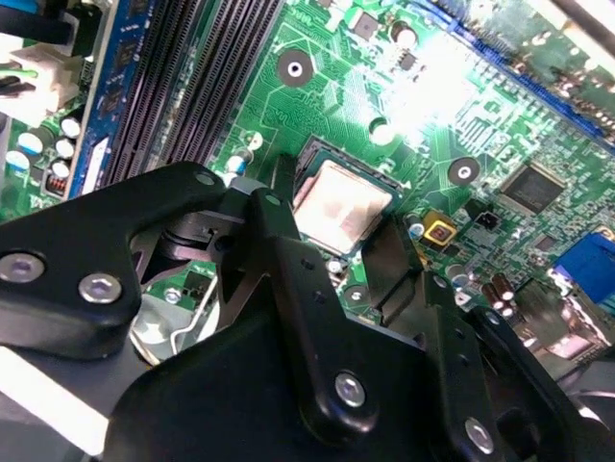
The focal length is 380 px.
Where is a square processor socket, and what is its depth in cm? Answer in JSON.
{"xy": [340, 206], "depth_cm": 15.0}
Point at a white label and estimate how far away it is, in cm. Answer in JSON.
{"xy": [99, 149], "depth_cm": 12.0}
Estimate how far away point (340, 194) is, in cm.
14.7
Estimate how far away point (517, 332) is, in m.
0.189
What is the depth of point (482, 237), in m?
0.165
